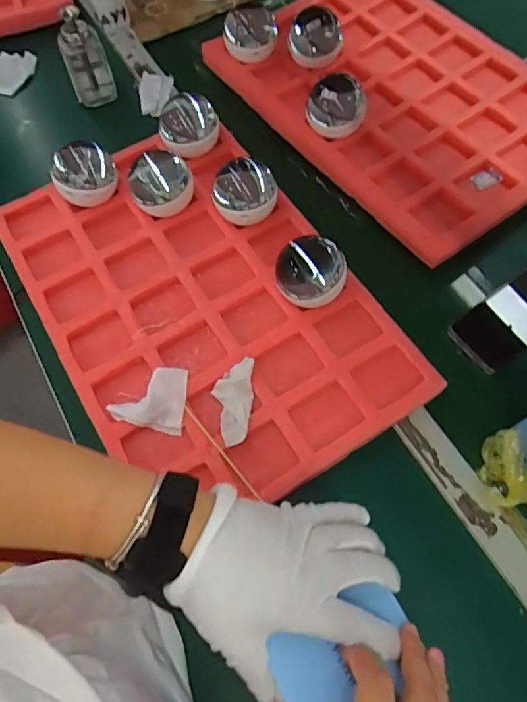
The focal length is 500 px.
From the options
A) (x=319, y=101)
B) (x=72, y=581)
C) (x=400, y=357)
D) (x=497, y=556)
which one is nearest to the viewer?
(x=72, y=581)

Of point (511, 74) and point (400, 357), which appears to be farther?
point (511, 74)

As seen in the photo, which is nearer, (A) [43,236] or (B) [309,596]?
(B) [309,596]

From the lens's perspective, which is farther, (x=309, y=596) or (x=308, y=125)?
(x=308, y=125)

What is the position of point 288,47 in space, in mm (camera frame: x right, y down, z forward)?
(38, -463, 757)

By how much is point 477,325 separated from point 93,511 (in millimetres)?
462

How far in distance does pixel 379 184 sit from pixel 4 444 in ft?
1.73

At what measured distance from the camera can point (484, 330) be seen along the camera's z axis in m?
0.57

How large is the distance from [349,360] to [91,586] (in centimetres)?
32.7

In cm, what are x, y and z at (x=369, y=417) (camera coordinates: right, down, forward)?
(10.8, 6.8, 50.7)

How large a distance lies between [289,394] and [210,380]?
0.09 metres

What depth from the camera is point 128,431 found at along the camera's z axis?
1.674ft

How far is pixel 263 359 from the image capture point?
0.54m

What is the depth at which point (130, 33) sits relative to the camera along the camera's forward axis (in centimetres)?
85.2

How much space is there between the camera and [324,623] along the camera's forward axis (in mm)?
309

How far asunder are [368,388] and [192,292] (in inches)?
9.09

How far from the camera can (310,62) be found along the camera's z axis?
0.73 m

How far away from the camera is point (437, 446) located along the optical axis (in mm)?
520

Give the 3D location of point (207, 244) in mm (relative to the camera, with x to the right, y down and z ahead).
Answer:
(-70, -133, 619)

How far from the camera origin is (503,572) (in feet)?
1.52

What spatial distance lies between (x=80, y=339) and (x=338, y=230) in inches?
15.02

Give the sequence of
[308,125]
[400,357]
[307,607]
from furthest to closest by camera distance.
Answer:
[308,125] → [400,357] → [307,607]

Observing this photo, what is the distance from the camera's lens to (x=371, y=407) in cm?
51.3
